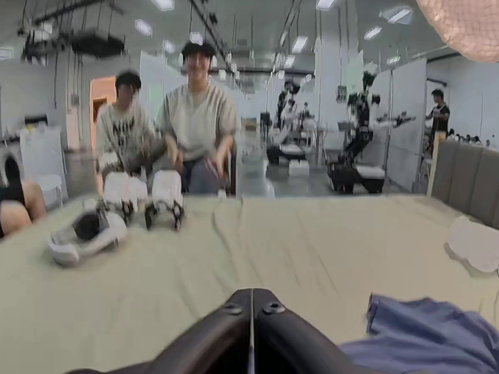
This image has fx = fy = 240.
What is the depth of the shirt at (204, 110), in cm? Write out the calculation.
True span: about 45.1 cm
Edge pixels: (172, 135), (227, 94)
Span in pixels = sqrt((227 - 172)^2 + (135 - 94)^2) = 69 px
Depth = focal length * true span / span in pixels = 240 * 45.1 / 69 = 156.9 cm
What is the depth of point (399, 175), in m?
3.025
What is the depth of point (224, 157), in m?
1.454
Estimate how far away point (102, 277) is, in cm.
50.0
